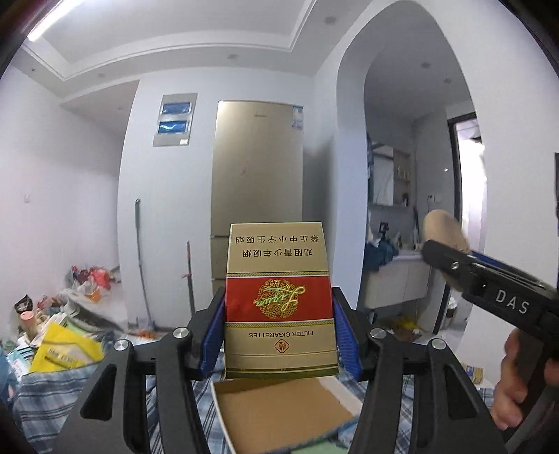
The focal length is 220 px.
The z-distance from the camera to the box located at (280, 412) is 0.31 m.
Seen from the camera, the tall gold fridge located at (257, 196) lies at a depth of 1.18 m.
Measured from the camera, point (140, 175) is 1.46 m away.
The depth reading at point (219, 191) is 1.13 m.
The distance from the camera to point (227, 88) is 1.51 m.
